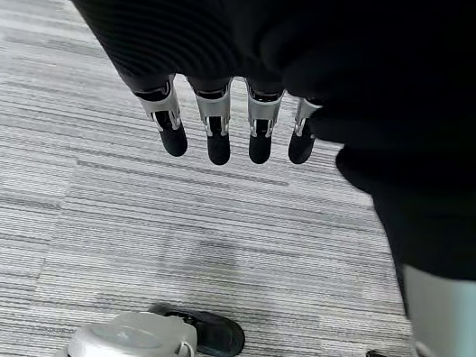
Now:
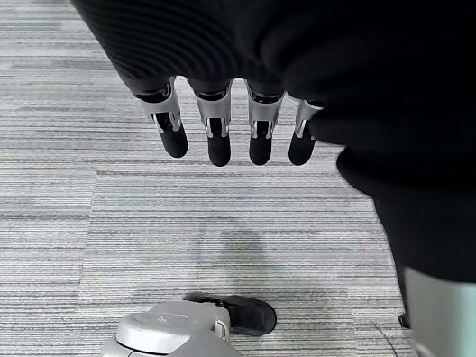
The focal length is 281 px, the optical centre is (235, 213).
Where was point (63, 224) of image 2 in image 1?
[31, 211]
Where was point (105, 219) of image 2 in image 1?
[77, 212]
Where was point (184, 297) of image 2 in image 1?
[150, 308]
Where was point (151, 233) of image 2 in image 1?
[126, 234]
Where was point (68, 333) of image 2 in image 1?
[17, 330]
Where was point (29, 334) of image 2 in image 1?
out of view
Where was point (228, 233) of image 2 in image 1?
[207, 245]
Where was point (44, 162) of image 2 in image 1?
[22, 143]
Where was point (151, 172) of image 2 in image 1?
[135, 170]
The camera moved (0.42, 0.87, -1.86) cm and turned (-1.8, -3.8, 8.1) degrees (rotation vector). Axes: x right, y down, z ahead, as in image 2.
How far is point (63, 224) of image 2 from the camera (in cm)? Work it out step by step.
In image 1: (31, 211)
Lens distortion: small
With the camera's turn undone = (31, 211) rotated by (1.8, 3.8, -8.1) degrees = (59, 229)
Disparity in y = 229 - 224 = 5 px, too small to triangulate
Estimated depth ≈ 59.1 cm
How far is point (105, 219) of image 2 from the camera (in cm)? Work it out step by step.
In image 1: (77, 212)
Lens distortion: small
With the camera's turn undone = (77, 212) rotated by (1.8, 3.8, -8.1) degrees = (101, 224)
Disparity in y = 224 - 219 = 5 px, too small to triangulate
Estimated depth ≈ 59.5 cm
